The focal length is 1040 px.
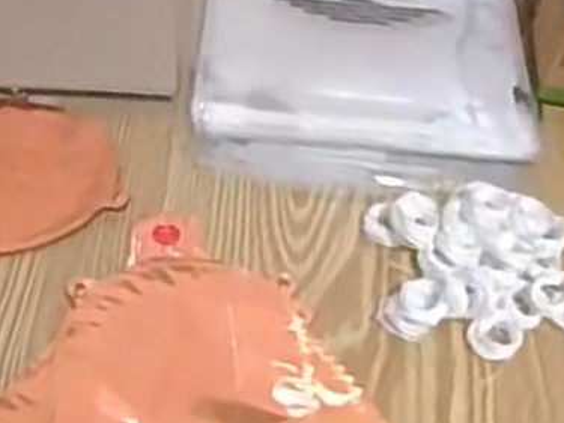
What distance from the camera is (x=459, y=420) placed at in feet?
1.674

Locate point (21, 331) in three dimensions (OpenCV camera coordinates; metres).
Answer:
(-0.130, 0.060, 0.518)

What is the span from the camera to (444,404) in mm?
514

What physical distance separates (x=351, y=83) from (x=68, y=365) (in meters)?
0.265

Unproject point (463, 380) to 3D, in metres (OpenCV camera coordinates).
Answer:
(0.090, 0.083, 0.526)

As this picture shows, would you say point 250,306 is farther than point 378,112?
No

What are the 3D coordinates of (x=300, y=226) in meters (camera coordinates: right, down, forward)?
(0.010, 0.008, 0.586)

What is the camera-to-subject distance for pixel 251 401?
1.646 feet

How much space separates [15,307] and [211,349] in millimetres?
103

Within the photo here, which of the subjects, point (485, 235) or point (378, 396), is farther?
point (485, 235)

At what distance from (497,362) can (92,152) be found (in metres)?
0.256

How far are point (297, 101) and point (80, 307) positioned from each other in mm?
200

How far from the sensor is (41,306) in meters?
0.529

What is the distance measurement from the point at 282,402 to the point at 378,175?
173 mm

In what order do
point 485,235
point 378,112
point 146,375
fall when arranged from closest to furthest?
point 146,375
point 485,235
point 378,112

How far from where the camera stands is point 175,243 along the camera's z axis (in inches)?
22.40

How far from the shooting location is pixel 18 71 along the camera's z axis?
65.1cm

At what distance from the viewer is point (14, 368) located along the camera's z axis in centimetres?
50.5

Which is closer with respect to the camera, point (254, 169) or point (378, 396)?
point (378, 396)

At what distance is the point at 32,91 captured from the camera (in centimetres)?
64.1

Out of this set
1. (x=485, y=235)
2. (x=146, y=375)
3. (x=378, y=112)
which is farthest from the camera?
(x=378, y=112)

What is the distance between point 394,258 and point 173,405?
6.08 inches

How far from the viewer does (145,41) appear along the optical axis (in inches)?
26.82
